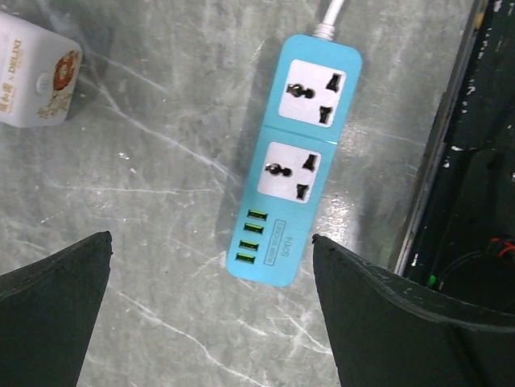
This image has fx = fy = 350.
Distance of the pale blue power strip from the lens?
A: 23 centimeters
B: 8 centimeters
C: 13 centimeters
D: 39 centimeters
A
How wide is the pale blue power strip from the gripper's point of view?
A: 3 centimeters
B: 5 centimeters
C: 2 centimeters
B
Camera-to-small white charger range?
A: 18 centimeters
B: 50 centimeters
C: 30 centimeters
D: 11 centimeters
A
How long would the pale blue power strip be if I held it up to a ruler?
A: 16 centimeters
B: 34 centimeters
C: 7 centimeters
A
